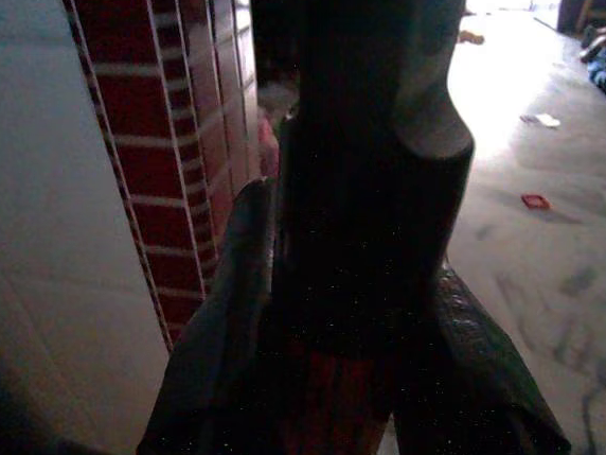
**Question:** From the camera, how far is the surface at x=41, y=28?
A) 25.9 centimetres
B) 10.4 centimetres
C) 16.4 centimetres
**Answer:** A

**Question:** From the camera, how far is the surface at x=559, y=285?
A) 107.1 centimetres
B) 185.2 centimetres
**Answer:** A

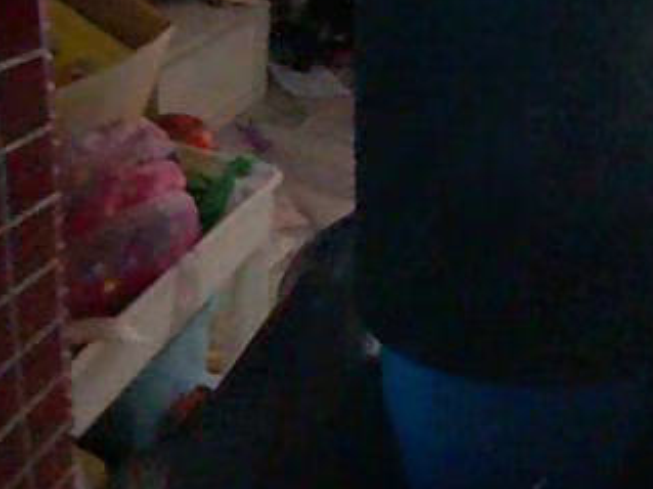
**Question:** From the camera, how far is the surface at x=342, y=363?
A) 4.4 centimetres
B) 6.4 centimetres
**Answer:** B

**Question:** From the camera, how far is the surface at x=471, y=410?
A) 6.0 centimetres
B) 10.1 centimetres
C) 17.0 centimetres
**Answer:** A

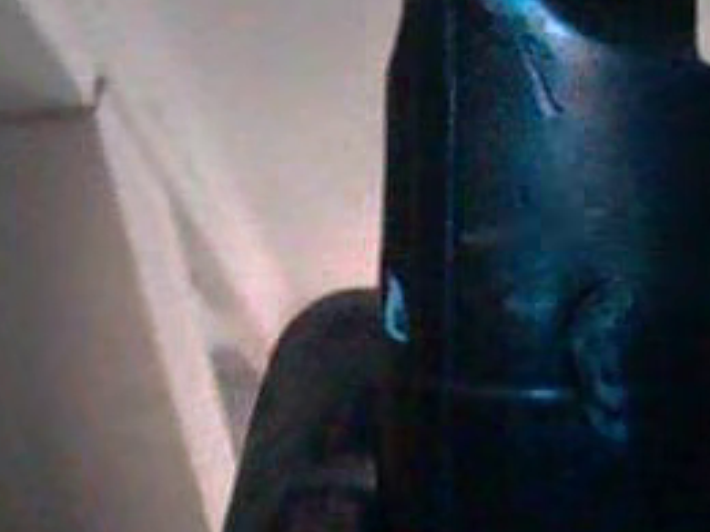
**Question:** From the camera, how far is the surface at x=550, y=456?
A) 5.9 centimetres
B) 8.9 centimetres
C) 2.6 centimetres
D) 3.9 centimetres
**Answer:** A

**Question:** From the camera, how far is the surface at x=454, y=181?
A) 11.5 centimetres
B) 6.4 centimetres
C) 3.6 centimetres
D) 2.0 centimetres
**Answer:** B

